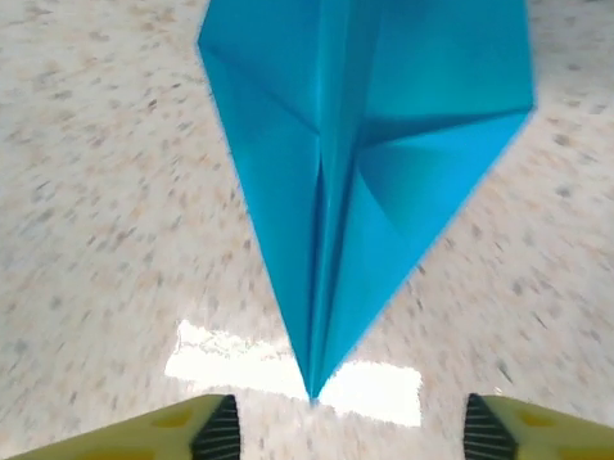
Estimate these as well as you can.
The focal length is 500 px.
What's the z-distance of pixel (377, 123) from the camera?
Looks like 16.5 centimetres.
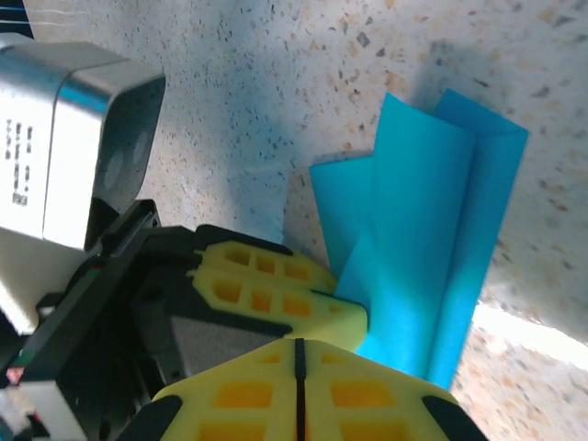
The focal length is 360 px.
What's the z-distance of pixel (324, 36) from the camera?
Looks like 11.5 centimetres.
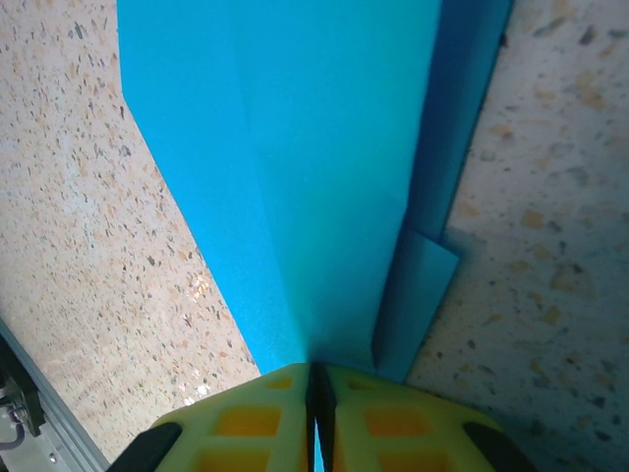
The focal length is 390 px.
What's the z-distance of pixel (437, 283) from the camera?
Looks like 6.6 centimetres.
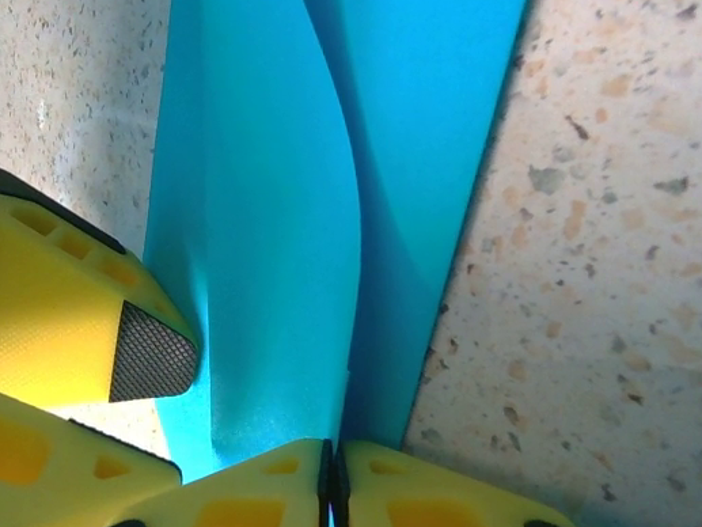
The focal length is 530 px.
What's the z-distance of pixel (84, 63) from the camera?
Looks like 16.3 centimetres.
